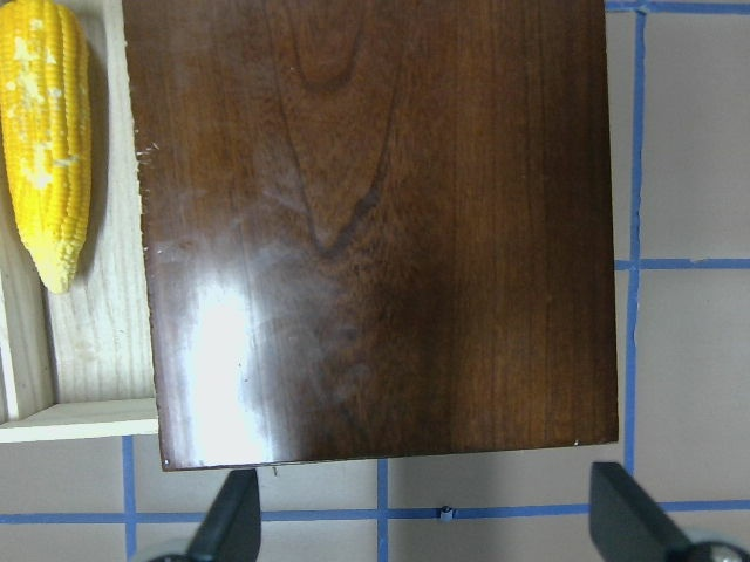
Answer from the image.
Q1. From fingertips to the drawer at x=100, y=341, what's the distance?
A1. 31.5 cm

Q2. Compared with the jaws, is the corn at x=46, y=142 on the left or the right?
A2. left

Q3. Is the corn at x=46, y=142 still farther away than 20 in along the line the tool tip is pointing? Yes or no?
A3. no

